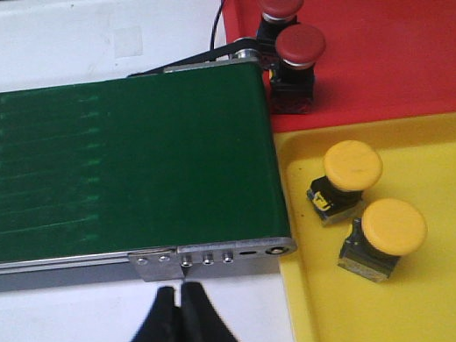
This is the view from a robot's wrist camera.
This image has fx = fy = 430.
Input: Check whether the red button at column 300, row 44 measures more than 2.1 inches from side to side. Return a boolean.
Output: False
